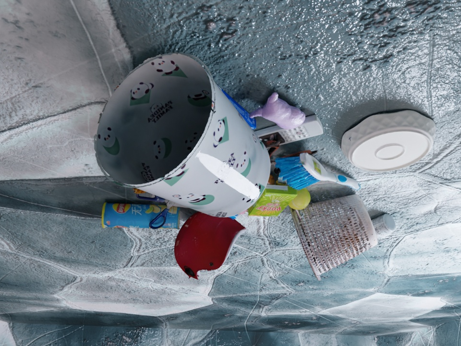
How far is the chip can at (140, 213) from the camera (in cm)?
123.8
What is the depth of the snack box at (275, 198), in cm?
114.7
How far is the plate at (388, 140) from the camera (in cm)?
98.4
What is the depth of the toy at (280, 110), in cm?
87.8
